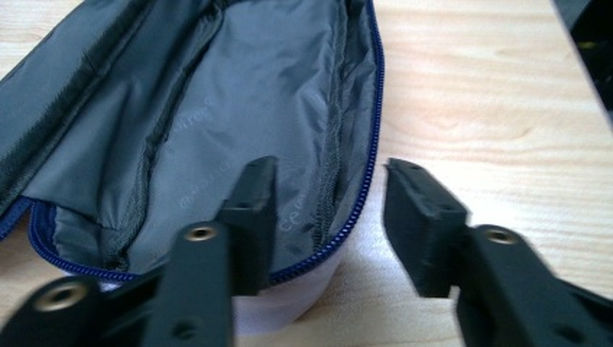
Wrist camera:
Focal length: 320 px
Between the point at (378,178) and the point at (417,39), what's closest to the camera?
A. the point at (378,178)
B. the point at (417,39)
A
is the camera less than 8 inches away from the point at (417,327)
A. No
B. Yes
B
Out of the point at (135,252) and the point at (498,45), which one is the farther away?
A. the point at (135,252)
B. the point at (498,45)
B
What is the distance between the camera and the point at (190,165)?
A. 6.5 inches
B. 3.3 inches
A
